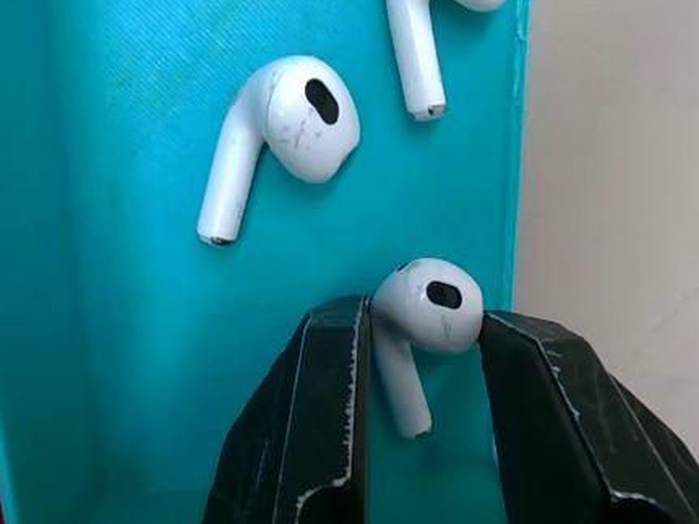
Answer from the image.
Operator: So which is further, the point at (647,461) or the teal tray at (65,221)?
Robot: teal tray at (65,221)
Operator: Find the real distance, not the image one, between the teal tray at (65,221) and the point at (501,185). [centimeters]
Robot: 6.7
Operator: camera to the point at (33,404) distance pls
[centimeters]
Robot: 8.2
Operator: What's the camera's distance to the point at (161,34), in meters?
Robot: 0.095
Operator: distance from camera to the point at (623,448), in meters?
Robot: 0.063
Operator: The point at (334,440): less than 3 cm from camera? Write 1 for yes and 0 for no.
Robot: 0
